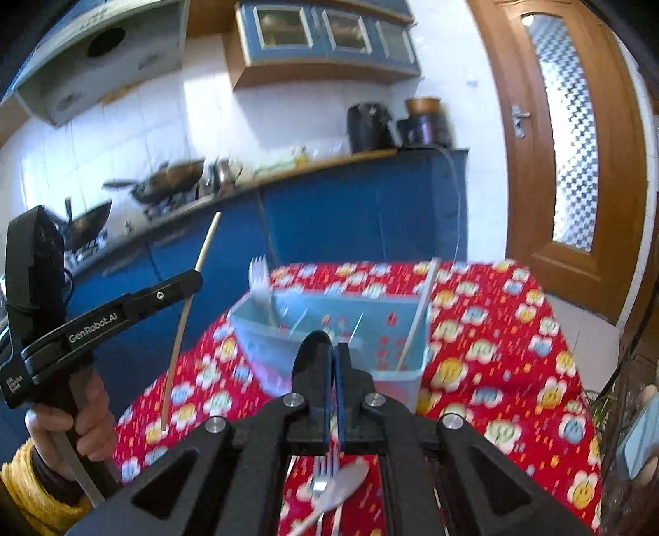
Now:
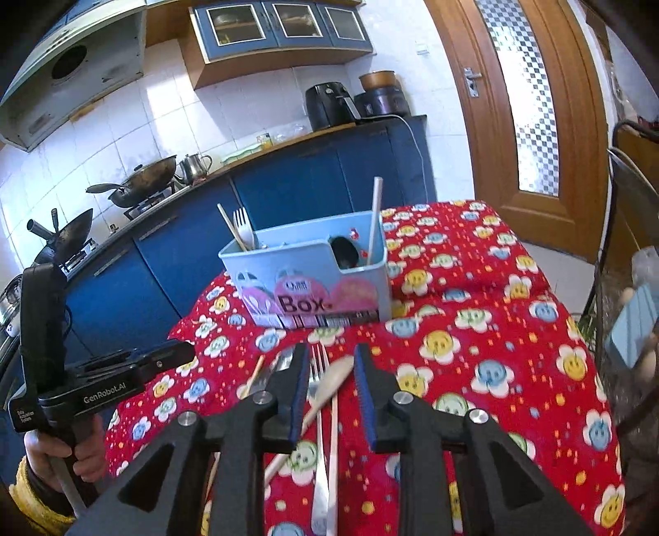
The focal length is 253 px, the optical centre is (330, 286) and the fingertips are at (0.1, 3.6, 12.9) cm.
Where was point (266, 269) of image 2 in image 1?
[282, 350]
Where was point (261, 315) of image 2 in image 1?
[270, 387]
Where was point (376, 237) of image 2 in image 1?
[418, 334]
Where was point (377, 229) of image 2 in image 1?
[421, 322]
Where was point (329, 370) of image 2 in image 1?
[337, 475]
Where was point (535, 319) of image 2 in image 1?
[561, 440]
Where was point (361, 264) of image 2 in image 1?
[394, 357]
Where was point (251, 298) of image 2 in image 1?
[261, 369]
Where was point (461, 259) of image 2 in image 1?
[500, 351]
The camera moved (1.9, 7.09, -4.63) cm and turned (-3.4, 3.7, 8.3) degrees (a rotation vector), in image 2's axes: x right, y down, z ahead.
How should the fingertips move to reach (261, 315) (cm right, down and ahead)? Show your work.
In image 1: (270, 387)
Lens distortion: too large to triangulate
Depth ~ 31.7 cm
Right of the camera ~ -8.8 cm
Down from the camera ~ 3.7 cm
From the fingertips = (right, down, depth) - fingertips = (-8.8, 3.7, 31.7) - (0.1, 3.6, 12.9) = (-8.9, 0.1, 18.8) cm
If I closed now, would that point be between the fingertips? no
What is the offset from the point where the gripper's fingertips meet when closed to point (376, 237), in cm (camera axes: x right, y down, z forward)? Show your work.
In image 1: (418, 334)
Lens distortion: small
With the camera's turn undone = (418, 334) rotated by (3.4, -3.7, -8.3) degrees = (404, 306)
Shift in y = 306 - 237 = 69 px
Pixels from centre = 306 - 286 = 20 px
Depth = (focal length * move down - pixels from centre * move ahead) / shift = (253 * 7.09 - 20 * (-4.63)) / 69 = (1793.77 - (-92.6)) / 69 = 1886.37 / 69 = 27.3 cm
Right of the camera ~ 5.1 cm
Down from the camera ~ -5.4 cm
From the fingertips = (right, down, depth) - fingertips = (5.1, -5.4, 27.3) - (0.1, 3.6, 12.9) = (5.0, -9.0, 14.4) cm
If I closed now, would that point be between the fingertips? no
